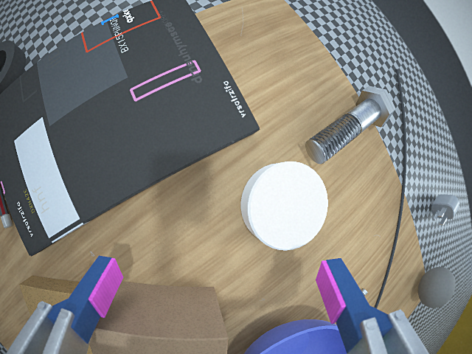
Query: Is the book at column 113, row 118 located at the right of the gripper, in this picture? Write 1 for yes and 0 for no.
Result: 0
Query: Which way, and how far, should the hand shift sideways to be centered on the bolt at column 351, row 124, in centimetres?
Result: right: 9.4 cm
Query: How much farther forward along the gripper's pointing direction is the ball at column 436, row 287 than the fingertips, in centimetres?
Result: around 1.9 cm
